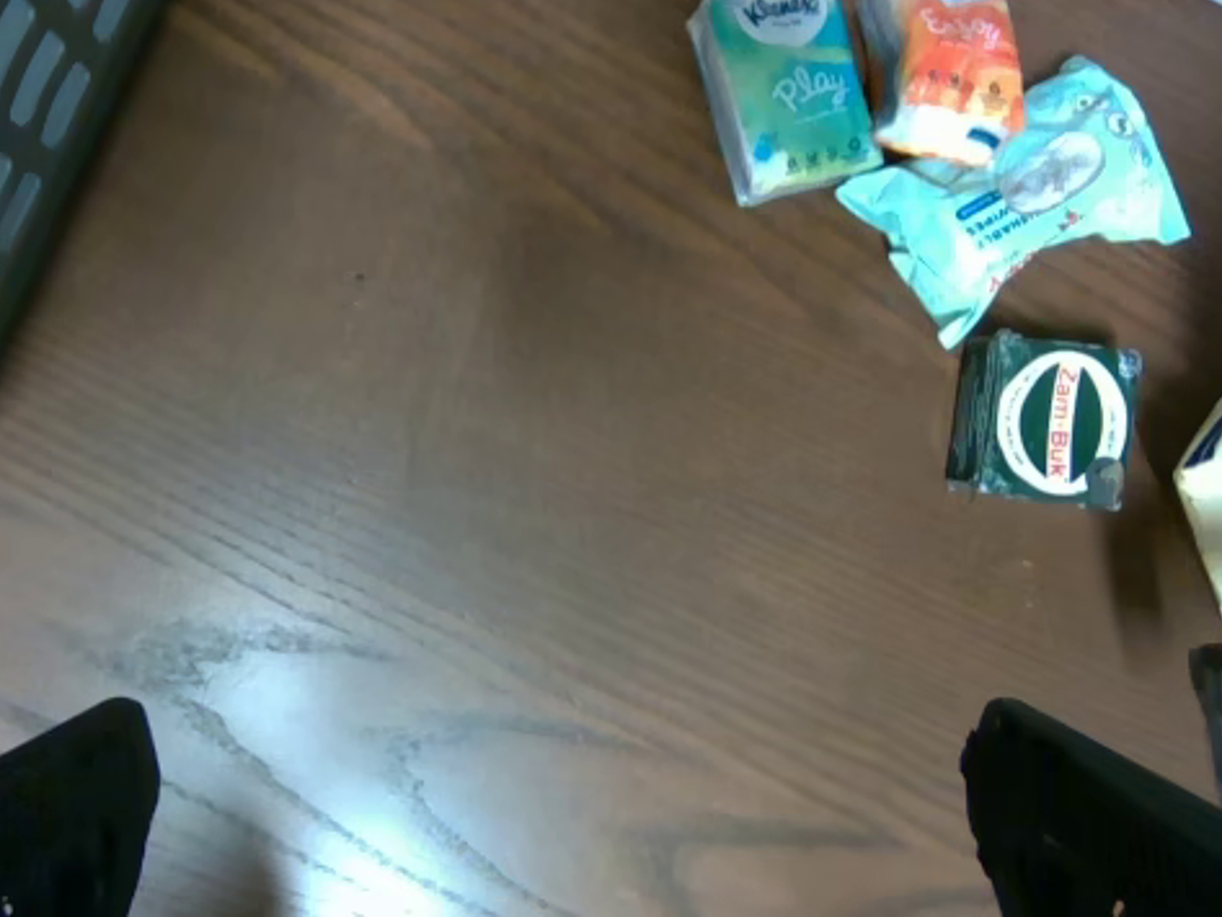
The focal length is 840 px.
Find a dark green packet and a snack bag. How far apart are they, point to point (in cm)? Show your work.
Dark green packet: pixel (1045, 391), depth ≈ 32.2 cm
Snack bag: pixel (941, 40), depth ≈ 28.8 cm
Offset across the image ≈ 13.1 cm
Depth offset = 32.2 − 28.8 = 3.4 cm
Straight-line distance = √(offset across the image² + depth offset²) = √(13.1² + 3.4²) = 13.5 cm
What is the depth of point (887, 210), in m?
0.317
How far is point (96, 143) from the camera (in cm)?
30.0
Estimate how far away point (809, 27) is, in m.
0.299
